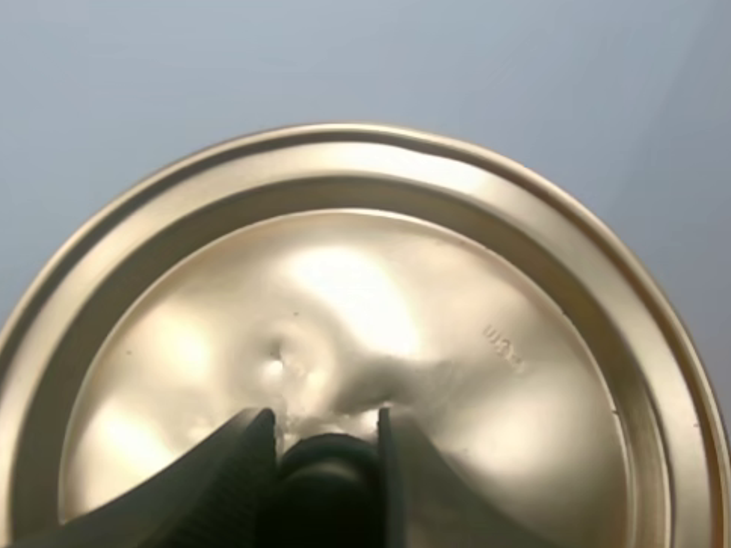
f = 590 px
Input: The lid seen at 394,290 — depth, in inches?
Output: 5.5 in
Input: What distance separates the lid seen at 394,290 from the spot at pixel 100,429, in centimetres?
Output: 7.9 cm
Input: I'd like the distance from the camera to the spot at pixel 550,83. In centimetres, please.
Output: 42.3 cm
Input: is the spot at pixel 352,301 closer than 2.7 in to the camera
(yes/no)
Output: no
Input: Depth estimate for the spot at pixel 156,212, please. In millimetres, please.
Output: 142 mm
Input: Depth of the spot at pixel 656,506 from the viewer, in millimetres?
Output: 123 mm
